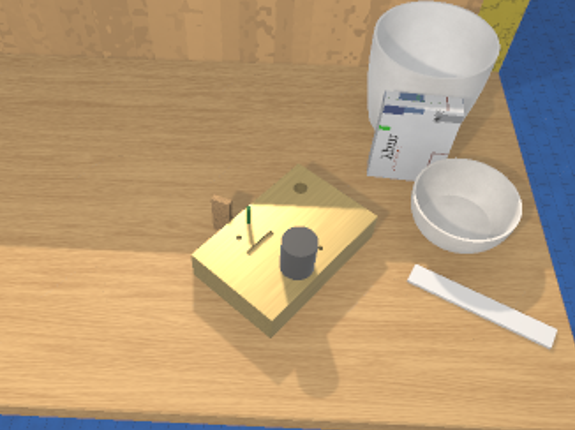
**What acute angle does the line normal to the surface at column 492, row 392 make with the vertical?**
Around 0°

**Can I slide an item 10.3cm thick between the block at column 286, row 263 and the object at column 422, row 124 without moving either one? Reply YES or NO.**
NO

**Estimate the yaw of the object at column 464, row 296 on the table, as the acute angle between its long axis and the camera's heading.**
Around 65°

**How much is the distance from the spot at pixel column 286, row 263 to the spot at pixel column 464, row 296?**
Around 20.5cm

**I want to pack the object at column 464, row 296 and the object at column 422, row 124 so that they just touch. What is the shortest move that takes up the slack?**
Around 12.5cm

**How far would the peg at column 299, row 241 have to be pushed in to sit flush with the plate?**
Around 4.4cm

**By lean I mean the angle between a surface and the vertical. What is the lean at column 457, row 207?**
Around 89°

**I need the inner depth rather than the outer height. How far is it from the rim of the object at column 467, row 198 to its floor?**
Around 4.5cm

